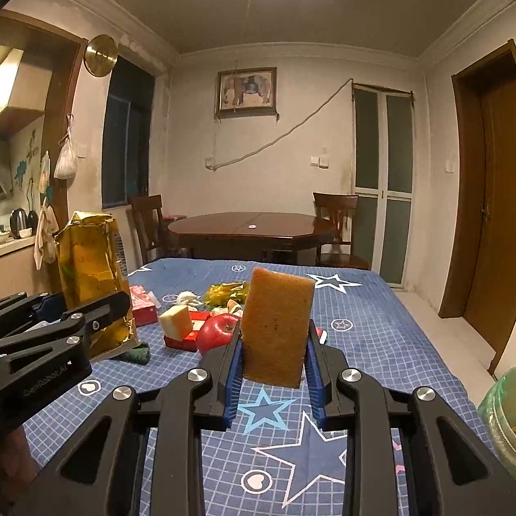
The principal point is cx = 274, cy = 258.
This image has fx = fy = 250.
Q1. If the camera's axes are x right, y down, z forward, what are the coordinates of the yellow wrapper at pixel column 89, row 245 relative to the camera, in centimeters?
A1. (-12.9, -1.2, 14.1)

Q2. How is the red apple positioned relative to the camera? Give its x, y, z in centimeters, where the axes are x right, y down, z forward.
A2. (-7.6, 9.0, 31.9)

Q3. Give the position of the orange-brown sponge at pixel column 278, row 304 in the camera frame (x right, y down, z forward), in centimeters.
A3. (0.2, 1.8, 10.6)

